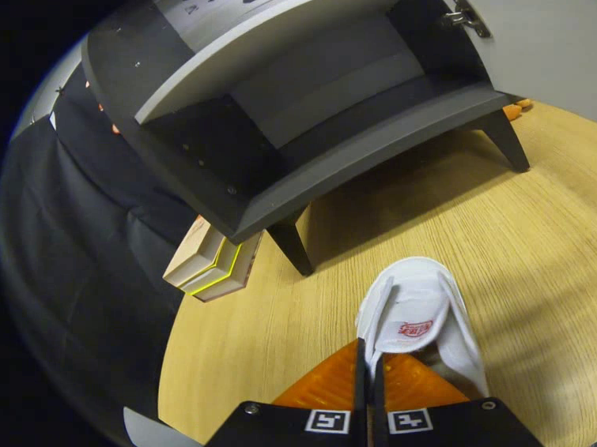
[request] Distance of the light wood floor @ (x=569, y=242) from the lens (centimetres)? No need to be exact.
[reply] 12
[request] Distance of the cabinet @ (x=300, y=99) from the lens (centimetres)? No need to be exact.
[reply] 40
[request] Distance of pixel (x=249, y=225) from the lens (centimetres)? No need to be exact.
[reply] 25
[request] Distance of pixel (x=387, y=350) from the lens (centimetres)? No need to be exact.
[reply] 11
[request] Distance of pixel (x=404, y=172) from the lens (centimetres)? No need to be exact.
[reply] 35
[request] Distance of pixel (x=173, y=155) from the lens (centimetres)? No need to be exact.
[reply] 24
